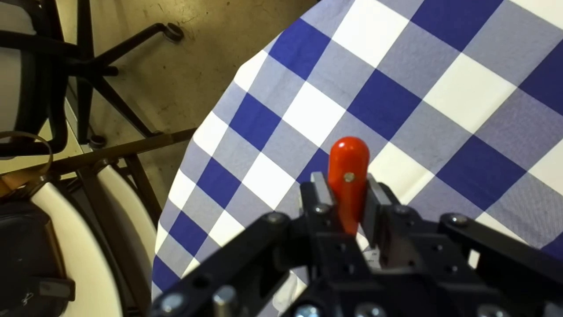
### Is the spot at (398, 211) nearer than 30 cm to the camera or not?
Yes

### Is the spot at (107, 135) nearer than 300 cm to the camera or not?
Yes

### Is the spot at (405, 237) nearer than 20 cm to the camera or not?
Yes

### Is the spot at (65, 212) nearer than 31 cm to the camera or not?
No

### Is the spot at (41, 261) nearer than 100 cm to the camera or not?
Yes

### Is the spot at (477, 45) nearer than 10 cm to the camera or not?
No

### What distance separates the spot at (450, 209) from the camera? Answer in cm.
Looking through the camera, the spot at (450, 209) is about 25.9 cm away.

